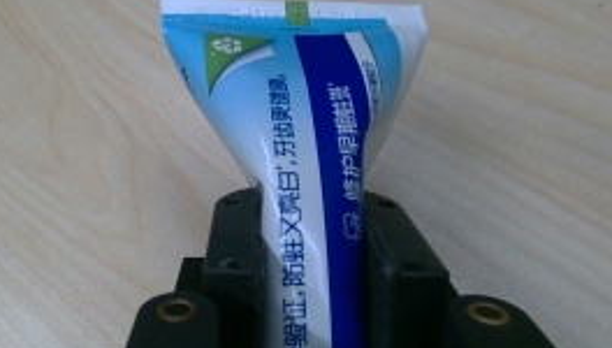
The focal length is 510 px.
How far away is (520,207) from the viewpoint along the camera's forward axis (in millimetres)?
149

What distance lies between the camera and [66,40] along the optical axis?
18.1cm

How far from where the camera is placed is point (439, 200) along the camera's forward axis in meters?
0.15

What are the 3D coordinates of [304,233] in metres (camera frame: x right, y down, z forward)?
(0.000, 0.010, 0.084)

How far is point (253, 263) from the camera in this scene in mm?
75

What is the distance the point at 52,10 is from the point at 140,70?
0.05 meters

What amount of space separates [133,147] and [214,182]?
0.03m

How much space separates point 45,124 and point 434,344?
0.15 m

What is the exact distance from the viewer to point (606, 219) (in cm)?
14.7

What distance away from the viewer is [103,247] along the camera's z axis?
0.15 m

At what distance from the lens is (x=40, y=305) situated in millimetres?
141

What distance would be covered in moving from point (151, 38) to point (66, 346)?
0.356ft

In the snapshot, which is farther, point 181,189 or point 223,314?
point 181,189

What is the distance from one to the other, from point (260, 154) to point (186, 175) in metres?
0.08

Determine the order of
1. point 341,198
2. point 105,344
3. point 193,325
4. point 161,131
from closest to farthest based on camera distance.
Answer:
point 193,325, point 341,198, point 105,344, point 161,131

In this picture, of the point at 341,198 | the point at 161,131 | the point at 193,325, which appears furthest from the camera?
the point at 161,131

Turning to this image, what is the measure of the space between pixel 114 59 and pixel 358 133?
12.2cm

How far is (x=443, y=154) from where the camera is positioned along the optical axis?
15.7cm

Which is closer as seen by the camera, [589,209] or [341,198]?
[341,198]

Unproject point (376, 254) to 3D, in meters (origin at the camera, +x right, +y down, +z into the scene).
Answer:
(0.011, 0.013, 0.080)

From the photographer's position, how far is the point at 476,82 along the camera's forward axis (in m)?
0.17

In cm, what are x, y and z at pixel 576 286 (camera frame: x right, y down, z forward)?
(7.1, 3.0, 14.0)

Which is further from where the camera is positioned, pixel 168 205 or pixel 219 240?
pixel 168 205
